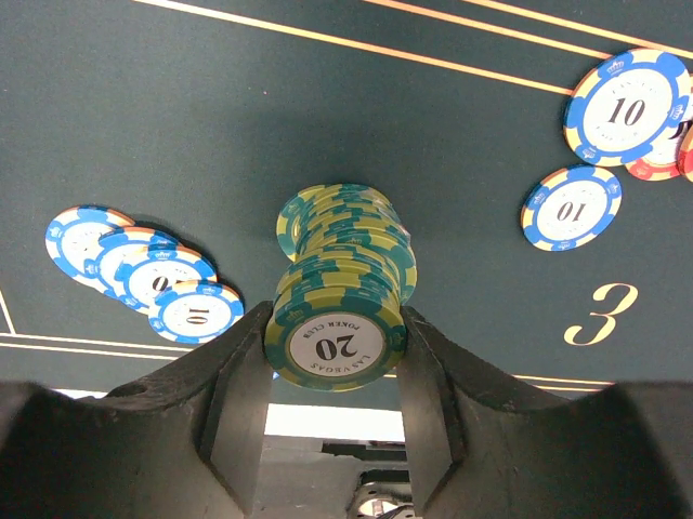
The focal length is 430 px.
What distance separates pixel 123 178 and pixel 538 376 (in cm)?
23.4

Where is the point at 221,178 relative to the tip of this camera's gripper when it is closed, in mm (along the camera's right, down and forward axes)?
(-42, -48, 7)

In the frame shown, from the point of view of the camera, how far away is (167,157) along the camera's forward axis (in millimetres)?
149

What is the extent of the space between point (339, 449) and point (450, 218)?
193mm

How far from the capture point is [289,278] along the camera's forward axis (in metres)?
0.123

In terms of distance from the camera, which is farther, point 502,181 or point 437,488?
point 502,181

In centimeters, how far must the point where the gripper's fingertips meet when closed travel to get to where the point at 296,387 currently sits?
10.3

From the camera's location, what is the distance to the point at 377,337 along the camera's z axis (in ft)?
0.386

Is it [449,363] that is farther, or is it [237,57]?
[237,57]

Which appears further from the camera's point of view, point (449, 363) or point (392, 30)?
point (392, 30)

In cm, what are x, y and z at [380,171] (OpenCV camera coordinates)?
(1.4, -3.2, 15.9)

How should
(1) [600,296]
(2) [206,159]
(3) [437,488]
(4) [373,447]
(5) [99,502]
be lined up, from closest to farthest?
(5) [99,502], (3) [437,488], (2) [206,159], (1) [600,296], (4) [373,447]

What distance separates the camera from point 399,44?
0.133 meters

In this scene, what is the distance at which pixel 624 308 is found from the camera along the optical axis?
214mm

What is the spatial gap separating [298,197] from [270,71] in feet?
0.147

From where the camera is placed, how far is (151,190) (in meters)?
0.157

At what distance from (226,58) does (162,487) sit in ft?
0.390

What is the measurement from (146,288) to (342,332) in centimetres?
9.8

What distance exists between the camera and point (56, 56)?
128 millimetres

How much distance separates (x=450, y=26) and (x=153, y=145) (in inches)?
4.14

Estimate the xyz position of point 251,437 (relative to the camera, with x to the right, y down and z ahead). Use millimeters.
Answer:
(-23, 46, 108)

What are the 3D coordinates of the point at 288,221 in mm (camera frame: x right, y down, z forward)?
(-21, -14, 165)

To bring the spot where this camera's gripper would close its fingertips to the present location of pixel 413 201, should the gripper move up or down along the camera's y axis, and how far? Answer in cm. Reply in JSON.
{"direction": "up", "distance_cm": 4.1}

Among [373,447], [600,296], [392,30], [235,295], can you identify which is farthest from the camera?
[373,447]

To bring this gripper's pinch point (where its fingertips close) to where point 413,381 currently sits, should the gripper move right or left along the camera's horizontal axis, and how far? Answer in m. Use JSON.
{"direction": "right", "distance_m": 0.021}

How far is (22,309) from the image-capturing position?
187 mm

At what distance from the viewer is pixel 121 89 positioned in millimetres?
134
